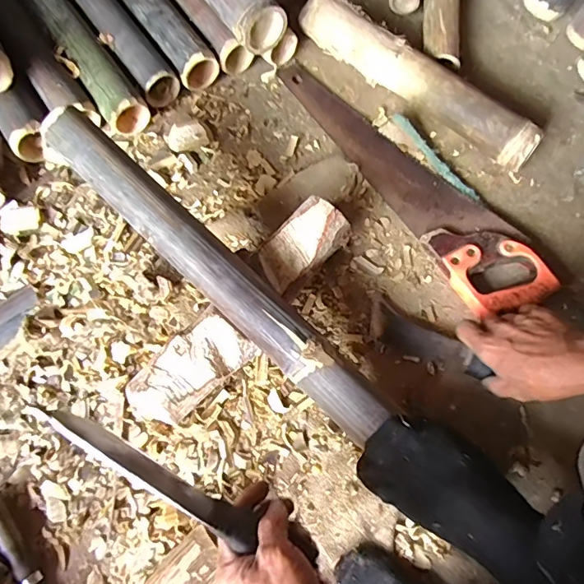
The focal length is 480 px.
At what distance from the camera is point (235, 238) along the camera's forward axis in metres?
0.66

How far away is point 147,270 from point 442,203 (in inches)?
16.13

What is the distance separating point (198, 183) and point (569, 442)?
1.909 feet

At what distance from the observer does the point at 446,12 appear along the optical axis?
0.72 metres

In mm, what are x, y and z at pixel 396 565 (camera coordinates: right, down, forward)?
(110, 288, 508)

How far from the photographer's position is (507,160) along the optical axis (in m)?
0.67

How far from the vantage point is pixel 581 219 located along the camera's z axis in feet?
2.20

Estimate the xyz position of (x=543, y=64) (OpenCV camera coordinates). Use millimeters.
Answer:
(397, -359, 760)

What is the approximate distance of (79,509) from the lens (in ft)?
1.77

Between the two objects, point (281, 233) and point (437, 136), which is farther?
point (437, 136)

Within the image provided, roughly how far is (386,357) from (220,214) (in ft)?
0.98

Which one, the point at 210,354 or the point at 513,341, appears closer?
the point at 513,341

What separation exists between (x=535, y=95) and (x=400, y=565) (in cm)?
70.0

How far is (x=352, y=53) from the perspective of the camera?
0.73m

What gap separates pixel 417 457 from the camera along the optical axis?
47.1cm

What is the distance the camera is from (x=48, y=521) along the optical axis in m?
0.53

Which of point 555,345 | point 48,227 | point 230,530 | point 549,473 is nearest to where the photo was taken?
point 230,530

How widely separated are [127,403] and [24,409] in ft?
0.42

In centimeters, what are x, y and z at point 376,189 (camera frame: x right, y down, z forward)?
(11.9, -14.5, 68.2)

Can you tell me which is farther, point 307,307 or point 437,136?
point 437,136

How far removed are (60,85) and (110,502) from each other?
55.9cm

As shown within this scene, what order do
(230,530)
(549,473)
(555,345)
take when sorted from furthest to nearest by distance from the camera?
(549,473) > (555,345) > (230,530)

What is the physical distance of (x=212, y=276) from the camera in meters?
0.53
